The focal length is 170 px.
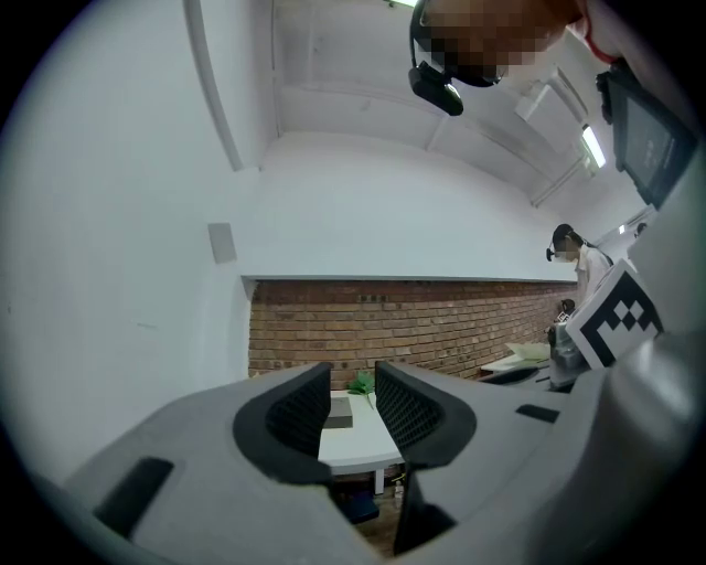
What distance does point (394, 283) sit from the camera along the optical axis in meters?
1.164

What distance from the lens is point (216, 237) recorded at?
74.9cm

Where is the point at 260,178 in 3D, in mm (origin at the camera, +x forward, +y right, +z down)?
(1129, -770, -848)

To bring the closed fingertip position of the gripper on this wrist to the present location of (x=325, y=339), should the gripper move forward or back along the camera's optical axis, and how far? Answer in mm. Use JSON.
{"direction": "forward", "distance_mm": 857}

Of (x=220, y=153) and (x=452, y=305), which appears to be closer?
(x=220, y=153)

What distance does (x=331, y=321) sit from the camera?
101.0 centimetres

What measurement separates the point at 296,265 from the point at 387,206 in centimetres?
80.9

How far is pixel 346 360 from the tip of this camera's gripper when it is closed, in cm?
93.5

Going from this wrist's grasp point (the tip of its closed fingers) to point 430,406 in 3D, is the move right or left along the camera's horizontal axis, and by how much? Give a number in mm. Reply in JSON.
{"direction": "right", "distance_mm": 25}

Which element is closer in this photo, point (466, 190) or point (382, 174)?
point (382, 174)

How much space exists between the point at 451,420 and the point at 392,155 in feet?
6.759

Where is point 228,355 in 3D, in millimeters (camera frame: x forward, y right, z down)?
(683, -639, 379)

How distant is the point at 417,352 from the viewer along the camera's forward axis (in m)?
1.017

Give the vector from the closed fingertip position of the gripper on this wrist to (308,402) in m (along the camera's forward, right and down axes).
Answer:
(-0.028, -0.035, 0.017)

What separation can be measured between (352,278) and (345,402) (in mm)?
667

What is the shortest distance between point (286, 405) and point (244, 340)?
1030 mm

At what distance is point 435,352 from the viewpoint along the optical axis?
1031mm

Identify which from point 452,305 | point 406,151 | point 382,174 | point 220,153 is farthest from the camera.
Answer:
point 406,151

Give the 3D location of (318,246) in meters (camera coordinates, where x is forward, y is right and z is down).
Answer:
(0.999, -0.225, -0.214)

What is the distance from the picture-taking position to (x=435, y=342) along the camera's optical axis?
105.6 centimetres

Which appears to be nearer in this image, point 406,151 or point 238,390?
point 238,390

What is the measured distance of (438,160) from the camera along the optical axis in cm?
165.8

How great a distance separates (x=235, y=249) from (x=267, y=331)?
517 millimetres

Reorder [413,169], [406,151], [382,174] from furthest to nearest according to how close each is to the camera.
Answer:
[406,151] > [413,169] > [382,174]

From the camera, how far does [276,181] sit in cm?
113.6

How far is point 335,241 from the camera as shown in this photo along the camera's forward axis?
40.54 inches

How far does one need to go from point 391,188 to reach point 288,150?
3.495 ft
